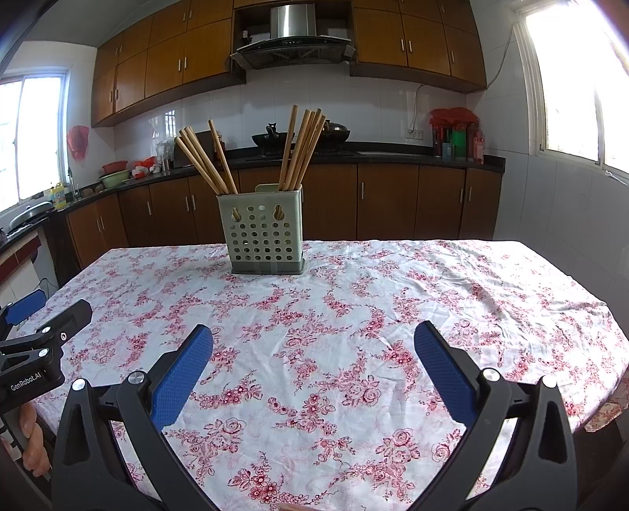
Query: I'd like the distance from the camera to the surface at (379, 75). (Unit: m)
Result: approximately 1.538 m
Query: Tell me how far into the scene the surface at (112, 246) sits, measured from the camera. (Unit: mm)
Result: approximately 1463 mm
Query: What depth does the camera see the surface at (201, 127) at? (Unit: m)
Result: approximately 1.803 m
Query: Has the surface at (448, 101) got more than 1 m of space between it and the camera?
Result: yes
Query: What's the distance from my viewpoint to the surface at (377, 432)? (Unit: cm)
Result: approximately 16.0 cm
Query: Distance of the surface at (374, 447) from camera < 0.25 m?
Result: yes
